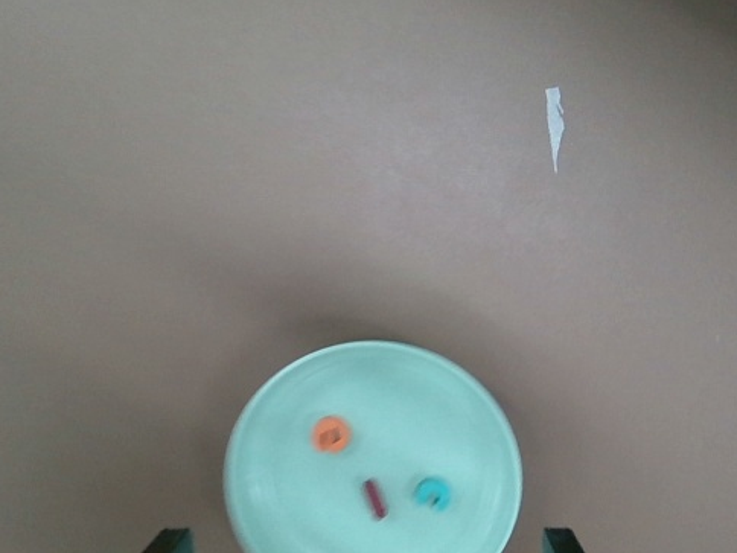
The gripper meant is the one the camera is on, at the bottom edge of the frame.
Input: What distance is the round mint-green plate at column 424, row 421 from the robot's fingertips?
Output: 9.6 in
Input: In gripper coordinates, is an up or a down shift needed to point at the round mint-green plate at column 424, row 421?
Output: down
